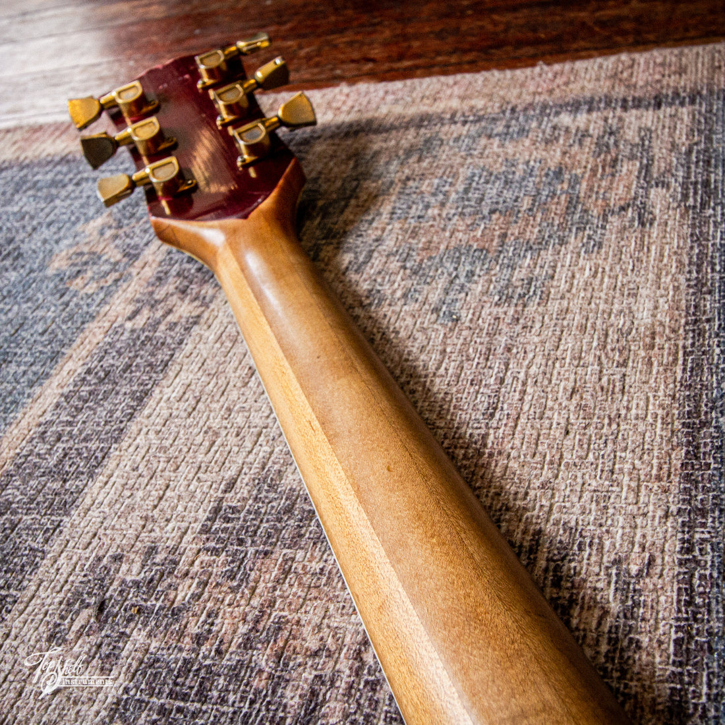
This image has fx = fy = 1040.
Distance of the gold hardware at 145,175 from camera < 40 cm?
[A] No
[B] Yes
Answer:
[A]
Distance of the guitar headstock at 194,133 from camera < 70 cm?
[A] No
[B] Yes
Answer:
[B]
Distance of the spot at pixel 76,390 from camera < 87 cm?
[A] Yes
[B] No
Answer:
[A]
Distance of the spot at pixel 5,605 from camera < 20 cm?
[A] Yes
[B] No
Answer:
[B]
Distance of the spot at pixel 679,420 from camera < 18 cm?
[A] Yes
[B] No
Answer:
[B]
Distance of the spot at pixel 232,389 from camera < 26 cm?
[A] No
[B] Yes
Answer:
[A]
